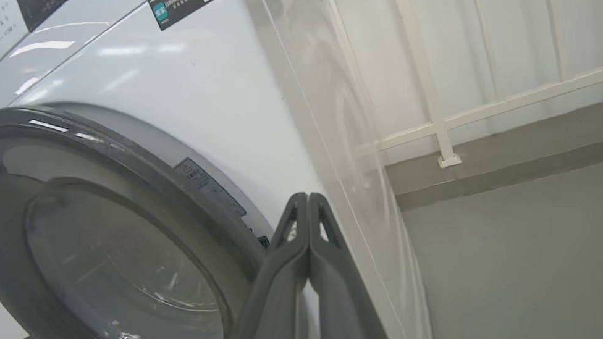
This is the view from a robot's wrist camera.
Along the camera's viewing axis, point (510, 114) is 1033 mm out.
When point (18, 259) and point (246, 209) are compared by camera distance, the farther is point (18, 259).
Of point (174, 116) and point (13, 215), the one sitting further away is point (13, 215).
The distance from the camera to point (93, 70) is 247 mm.
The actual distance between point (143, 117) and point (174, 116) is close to 31 mm.
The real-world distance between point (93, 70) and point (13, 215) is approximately 251 mm.
